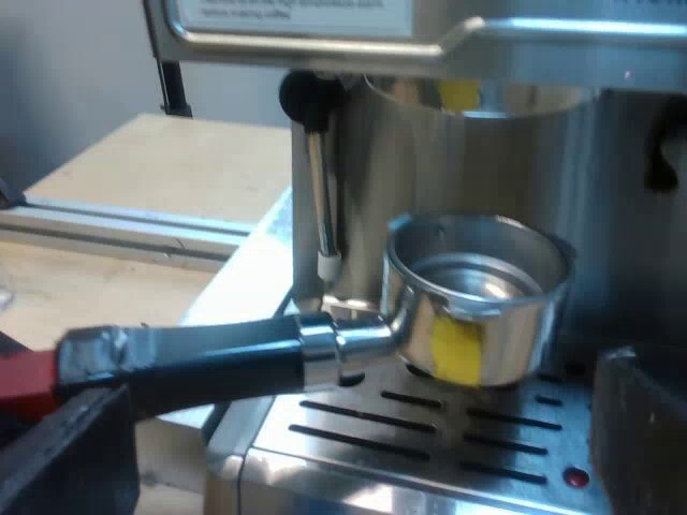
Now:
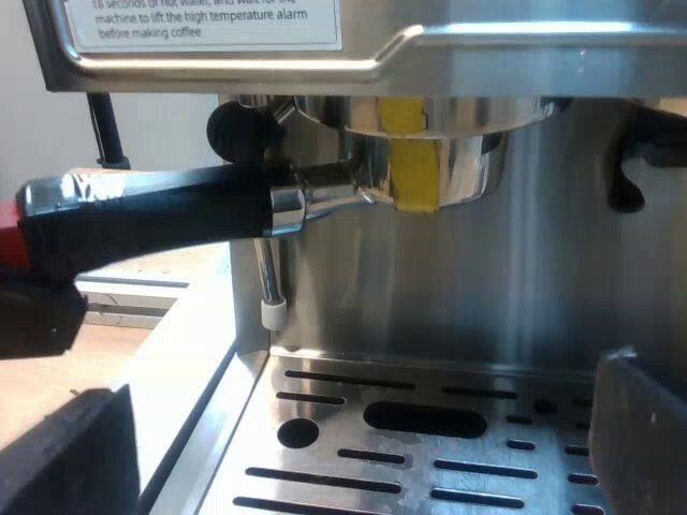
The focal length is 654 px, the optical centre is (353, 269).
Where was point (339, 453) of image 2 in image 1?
[382, 394]
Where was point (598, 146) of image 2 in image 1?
[647, 126]
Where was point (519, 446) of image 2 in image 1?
[547, 402]
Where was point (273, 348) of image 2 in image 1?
[325, 297]
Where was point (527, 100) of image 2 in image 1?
[577, 88]
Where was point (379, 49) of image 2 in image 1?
[442, 37]
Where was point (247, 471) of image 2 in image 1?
[299, 403]
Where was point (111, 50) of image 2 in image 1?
[210, 27]
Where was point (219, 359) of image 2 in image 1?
[277, 305]
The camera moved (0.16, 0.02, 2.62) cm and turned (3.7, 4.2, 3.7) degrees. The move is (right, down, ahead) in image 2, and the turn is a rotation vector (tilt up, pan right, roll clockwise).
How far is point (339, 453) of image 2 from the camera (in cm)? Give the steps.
Match in image 1: (382, 394)
Lens distortion: small
Without the rotation = (382, 394) rotated by (-3.7, -4.2, -3.7) degrees = (344, 438)
Shift in y = 438 - 453 = -15 px
Pixels from centre = 438 - 269 = 169 px
Depth = (focal length * move down - pixels from centre * move ahead) / shift = (654 * 0.02 - 169 * 2.62) / (-15) = (13.08 - 442.78) / (-15) = -429.7 / (-15) = 28.6 cm
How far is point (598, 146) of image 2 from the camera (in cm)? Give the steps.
Match in image 1: (647, 126)
Lens distortion: small
Without the rotation = (647, 126) rotated by (-3.7, -4.2, -3.7) degrees = (580, 157)
Shift in x = 580 - 598 = -18 px
Pixels from centre = 580 - 353 = 227 px
Depth = (focal length * move right - pixels from centre * move ahead) / shift = (654 * 0.16 - 227 * 2.62) / (-18) = (104.64 - 594.74) / (-18) = -490.1 / (-18) = 27.2 cm
